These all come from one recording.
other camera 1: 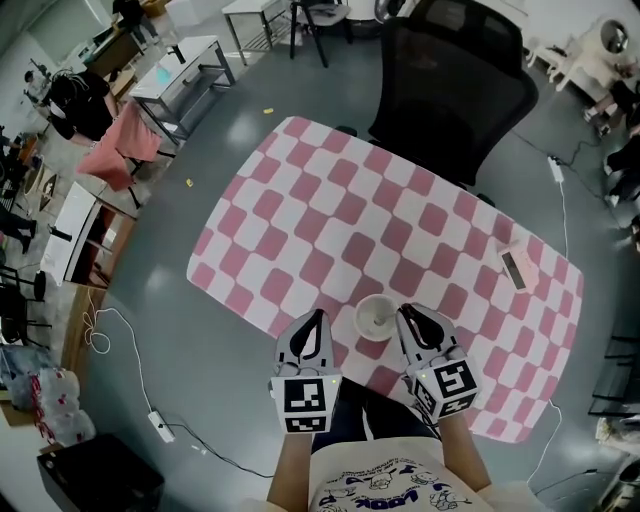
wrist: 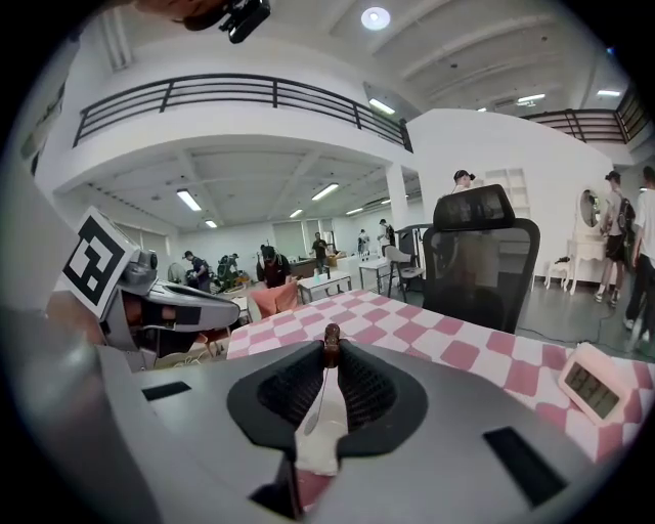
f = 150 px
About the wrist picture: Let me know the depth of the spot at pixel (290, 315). roughly 0.59 m
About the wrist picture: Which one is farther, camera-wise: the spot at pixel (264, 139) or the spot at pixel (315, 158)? the spot at pixel (315, 158)
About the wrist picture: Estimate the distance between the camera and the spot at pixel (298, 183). roughly 3.72 m
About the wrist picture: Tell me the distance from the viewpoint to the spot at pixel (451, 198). roughly 0.58 m
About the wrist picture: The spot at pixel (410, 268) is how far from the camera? roughly 2.15 m
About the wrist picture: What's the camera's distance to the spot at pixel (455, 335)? roughly 0.31 m
